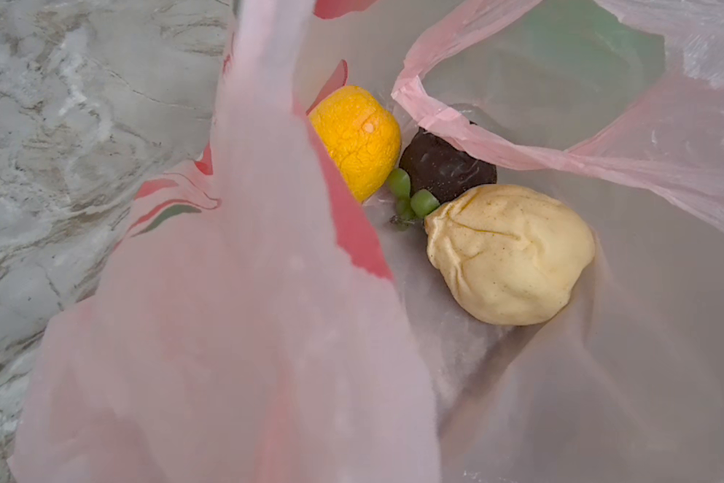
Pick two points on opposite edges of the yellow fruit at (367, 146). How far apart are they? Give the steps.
True size: about 5.7 cm
Opposite edges: (334, 92), (386, 177)
Apparent size = sqrt((386 - 334)^2 + (177 - 92)^2) = 100 px
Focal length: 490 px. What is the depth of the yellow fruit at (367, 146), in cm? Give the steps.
Depth = focal length * true size / apparent size = 490 * 5.7 / 100 = 27.9 cm
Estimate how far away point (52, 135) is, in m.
0.366
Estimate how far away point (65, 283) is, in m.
0.299
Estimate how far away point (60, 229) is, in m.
0.320
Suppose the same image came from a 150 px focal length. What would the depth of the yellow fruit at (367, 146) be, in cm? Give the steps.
Depth = focal length * true size / apparent size = 150 * 5.7 / 100 = 8.6 cm
